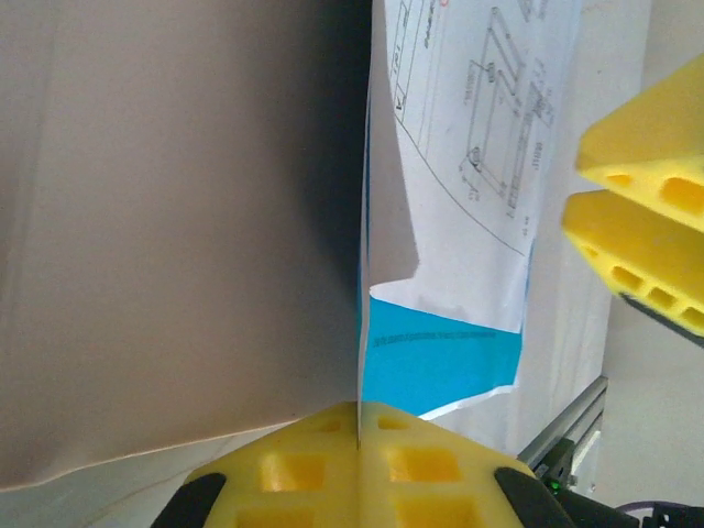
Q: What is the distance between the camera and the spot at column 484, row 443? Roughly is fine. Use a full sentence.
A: From the viewpoint of this photo, the spot at column 484, row 443 is 231 mm away.
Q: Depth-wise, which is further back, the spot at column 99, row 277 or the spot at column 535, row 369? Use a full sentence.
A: Of the spot at column 99, row 277 and the spot at column 535, row 369, the more remote from the camera is the spot at column 535, row 369.
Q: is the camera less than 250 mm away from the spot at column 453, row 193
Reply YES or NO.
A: YES
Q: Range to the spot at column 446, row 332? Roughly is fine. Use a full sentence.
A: Along the camera's viewing axis, the spot at column 446, row 332 is 180 mm out.
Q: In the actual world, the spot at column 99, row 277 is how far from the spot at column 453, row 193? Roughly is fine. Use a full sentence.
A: Going straight from the spot at column 99, row 277 to the spot at column 453, row 193 covers 131 mm.
